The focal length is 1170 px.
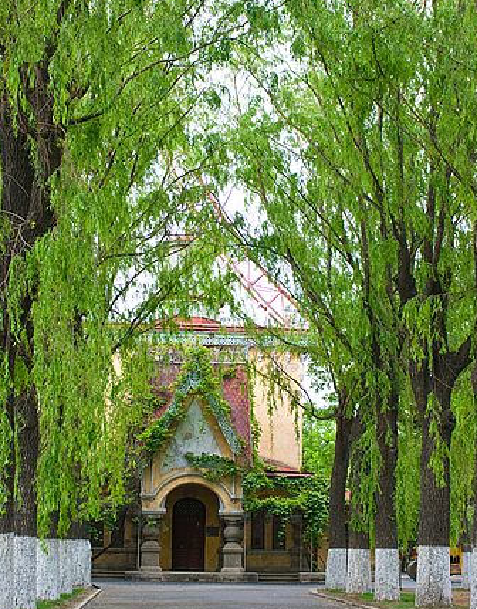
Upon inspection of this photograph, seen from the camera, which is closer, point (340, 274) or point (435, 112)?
point (435, 112)

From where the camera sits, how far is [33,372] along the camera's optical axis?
1575cm

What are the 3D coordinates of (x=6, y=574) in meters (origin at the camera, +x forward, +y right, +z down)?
(15.38, -3.01, 3.50)

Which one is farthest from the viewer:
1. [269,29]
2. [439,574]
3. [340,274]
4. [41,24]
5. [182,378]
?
[182,378]

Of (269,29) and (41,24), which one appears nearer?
(41,24)

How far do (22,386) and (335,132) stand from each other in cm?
858

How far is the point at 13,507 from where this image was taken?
1563cm

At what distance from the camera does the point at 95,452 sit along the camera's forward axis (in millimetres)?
23431

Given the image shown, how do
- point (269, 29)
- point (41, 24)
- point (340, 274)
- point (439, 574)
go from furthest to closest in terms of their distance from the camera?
point (340, 274), point (439, 574), point (269, 29), point (41, 24)

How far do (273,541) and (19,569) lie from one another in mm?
29993

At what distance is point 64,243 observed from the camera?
47.8 feet

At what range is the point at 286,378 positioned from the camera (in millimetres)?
32153

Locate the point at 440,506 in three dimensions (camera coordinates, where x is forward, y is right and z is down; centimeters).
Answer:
(2200, 379, 378)

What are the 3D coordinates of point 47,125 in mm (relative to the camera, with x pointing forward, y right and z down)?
(15551, -2529, -2370)

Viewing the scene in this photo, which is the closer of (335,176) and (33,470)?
(33,470)

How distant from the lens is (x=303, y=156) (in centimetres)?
2478

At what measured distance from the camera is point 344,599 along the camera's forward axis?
2779cm

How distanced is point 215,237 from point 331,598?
37.4 ft

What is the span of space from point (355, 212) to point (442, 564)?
693 centimetres

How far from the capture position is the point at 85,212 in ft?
47.8

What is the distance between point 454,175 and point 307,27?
3755mm

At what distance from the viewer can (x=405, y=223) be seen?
22170mm

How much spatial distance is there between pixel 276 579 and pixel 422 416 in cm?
2520
